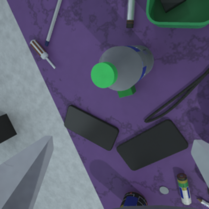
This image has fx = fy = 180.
Question: What's the range from the camera to the screwdriver at <40, 51>? In metres, please.
Answer: Somewhere near 0.450 metres.

Question: What is the depth value of the spot at pixel <33, 115>? In metres, please.
Answer: The depth is 1.540 metres.

Question: Next: the battery at <130, 13> or the pencil at <53, 22>, which is closer to the camera?
Answer: The battery, by the look of it.

Question: How far is the spot at pixel <105, 23> from where the picture was taken? In metres, please.
Answer: I'd estimate 0.387 metres.

Question: Which is farther out, the phone at <152, 145> or the bottle at <122, 67>?
Answer: The phone, I'd say.

Question: Which is the far one, the spot at pixel <155, 186> or the spot at pixel <141, 79>?
Answer: My answer is the spot at pixel <155, 186>.

Question: Estimate the true distance between the screwdriver at <40, 51> and the bottle at <122, 67>. In metres, please.
Answer: About 0.296 metres, straight-line.

Question: How far off is the battery at <130, 13> from the pencil at <53, 22>? In metres, please.
Answer: Roughly 0.188 metres in a straight line.

